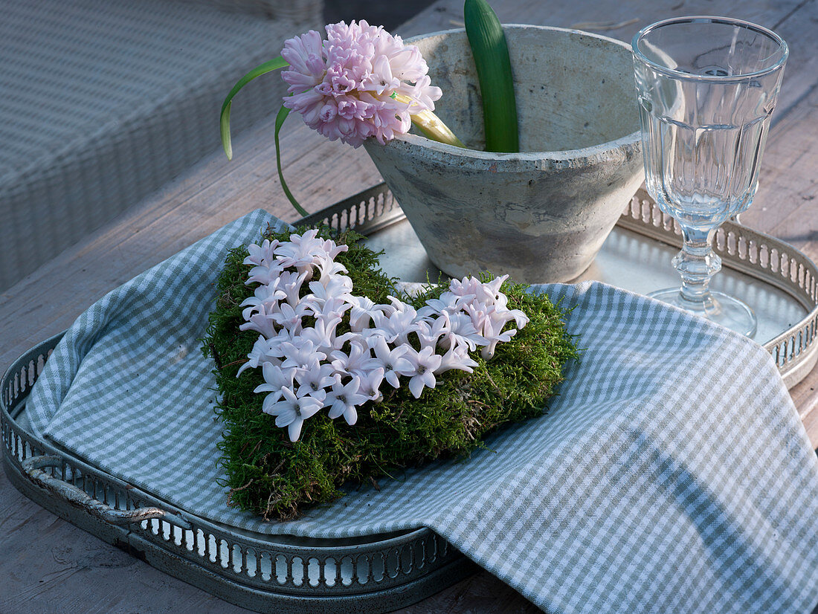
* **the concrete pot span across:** 161 mm.
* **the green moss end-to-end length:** 167 mm.
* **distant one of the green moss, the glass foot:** The glass foot.
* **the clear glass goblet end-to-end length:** 160 mm.
